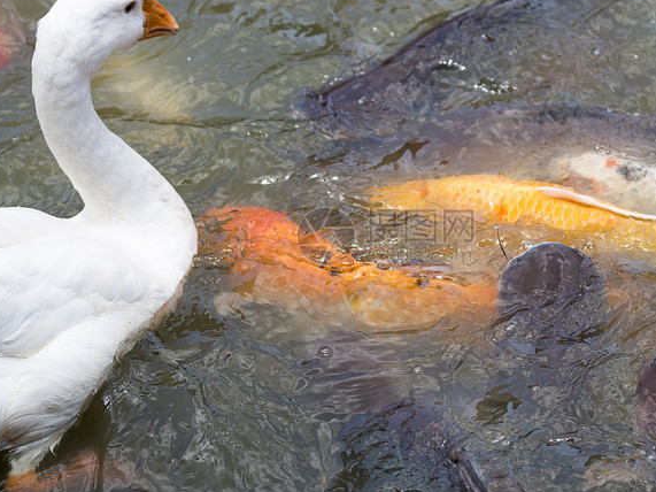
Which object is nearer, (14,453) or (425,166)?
(14,453)

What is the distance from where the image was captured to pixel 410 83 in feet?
17.2

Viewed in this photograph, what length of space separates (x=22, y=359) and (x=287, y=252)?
1351 millimetres

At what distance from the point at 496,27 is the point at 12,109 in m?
3.01

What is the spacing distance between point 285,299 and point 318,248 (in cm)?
36

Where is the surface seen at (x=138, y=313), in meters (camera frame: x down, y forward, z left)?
(0.29, 3.87, 0.82)

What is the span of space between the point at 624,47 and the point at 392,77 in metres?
1.54

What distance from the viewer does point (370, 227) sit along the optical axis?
4600 millimetres

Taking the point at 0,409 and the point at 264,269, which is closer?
the point at 0,409

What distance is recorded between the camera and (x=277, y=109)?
17.4 ft

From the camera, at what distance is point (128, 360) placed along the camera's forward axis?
3964 mm

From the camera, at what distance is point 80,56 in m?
3.68

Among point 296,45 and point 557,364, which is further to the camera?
point 296,45

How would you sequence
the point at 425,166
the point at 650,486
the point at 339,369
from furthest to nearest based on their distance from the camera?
the point at 425,166, the point at 339,369, the point at 650,486

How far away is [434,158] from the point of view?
494cm

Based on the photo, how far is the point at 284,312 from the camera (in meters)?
4.14

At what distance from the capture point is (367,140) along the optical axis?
506 cm

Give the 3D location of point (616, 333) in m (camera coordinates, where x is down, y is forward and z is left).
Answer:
(0.39, 3.86, -1.28)

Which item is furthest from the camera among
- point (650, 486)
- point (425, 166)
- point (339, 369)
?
point (425, 166)

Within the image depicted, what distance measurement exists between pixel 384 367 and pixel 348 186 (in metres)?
1.31

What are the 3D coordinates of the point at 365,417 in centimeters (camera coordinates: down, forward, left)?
(71, 363, -16)

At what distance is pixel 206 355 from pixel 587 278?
1.74 m

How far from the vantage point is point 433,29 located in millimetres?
5506
